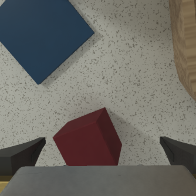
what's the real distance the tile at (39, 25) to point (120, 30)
8 cm
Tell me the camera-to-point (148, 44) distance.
21 cm
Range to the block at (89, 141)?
19 cm
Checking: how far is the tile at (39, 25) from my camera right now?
22 cm
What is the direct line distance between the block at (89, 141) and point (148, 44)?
11 cm
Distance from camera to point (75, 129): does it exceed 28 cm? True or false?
false
